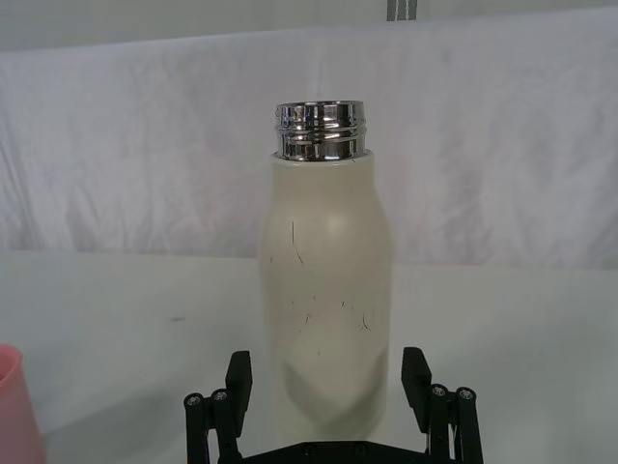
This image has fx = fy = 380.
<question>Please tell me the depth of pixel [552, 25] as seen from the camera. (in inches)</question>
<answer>18.0 in.</answer>
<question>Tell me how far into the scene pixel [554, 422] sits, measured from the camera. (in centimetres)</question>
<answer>Pixel [554, 422] sits about 27.2 cm away.</answer>
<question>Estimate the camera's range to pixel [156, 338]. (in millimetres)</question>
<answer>The camera is 390 mm from pixel [156, 338].</answer>
